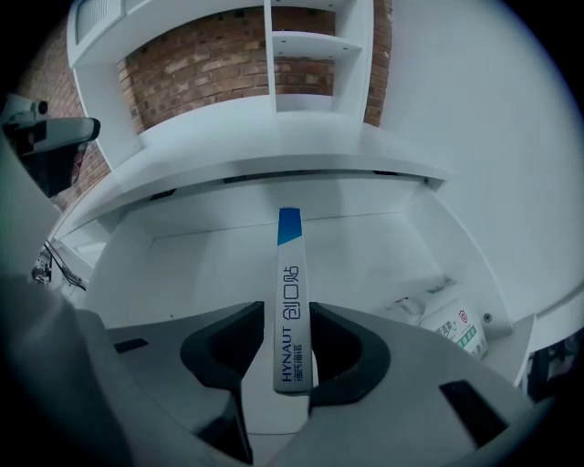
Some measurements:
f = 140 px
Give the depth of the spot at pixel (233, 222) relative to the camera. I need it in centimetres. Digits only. 20.0
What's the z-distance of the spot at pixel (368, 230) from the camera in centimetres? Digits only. 20.3
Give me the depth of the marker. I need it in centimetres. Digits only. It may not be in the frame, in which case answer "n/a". n/a
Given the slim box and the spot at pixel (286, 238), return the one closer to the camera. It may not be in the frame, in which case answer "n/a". slim box
